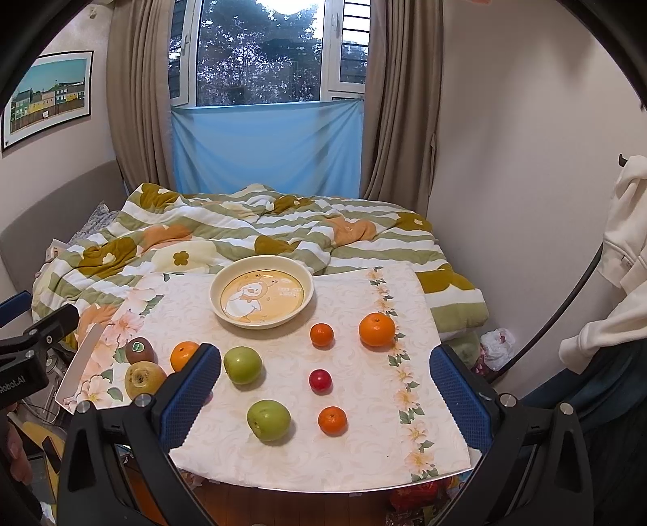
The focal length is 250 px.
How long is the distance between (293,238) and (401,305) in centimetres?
64.2

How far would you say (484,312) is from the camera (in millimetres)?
605

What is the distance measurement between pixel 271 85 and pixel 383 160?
87.1 centimetres

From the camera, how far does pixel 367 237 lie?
41.60 inches

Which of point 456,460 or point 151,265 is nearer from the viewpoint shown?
point 456,460

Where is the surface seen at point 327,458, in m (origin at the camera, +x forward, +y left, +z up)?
(0.245, -0.004, -0.223)

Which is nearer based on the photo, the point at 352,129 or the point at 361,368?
the point at 361,368

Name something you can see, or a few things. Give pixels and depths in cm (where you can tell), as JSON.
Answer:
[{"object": "white garment", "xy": [623, 251]}, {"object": "kiwi", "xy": [140, 350], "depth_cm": 30.1}, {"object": "cream plate", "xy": [301, 302]}, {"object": "yellow pear", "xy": [144, 379], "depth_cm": 25.0}, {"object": "plastic bag", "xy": [495, 344], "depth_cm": 69.0}]

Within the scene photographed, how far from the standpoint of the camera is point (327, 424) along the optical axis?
0.867 ft

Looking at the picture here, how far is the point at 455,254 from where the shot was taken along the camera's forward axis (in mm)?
1131

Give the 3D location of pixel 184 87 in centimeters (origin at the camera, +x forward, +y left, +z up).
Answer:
(110.8, 94.9, 127.5)

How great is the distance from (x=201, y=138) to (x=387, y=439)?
5.989 ft

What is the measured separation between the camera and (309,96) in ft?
4.16

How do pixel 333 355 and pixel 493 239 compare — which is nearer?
pixel 333 355

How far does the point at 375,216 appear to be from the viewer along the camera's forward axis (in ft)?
3.78

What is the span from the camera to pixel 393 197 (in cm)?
154.5

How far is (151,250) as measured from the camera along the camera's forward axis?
0.87m

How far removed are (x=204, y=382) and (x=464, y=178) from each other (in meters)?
1.26
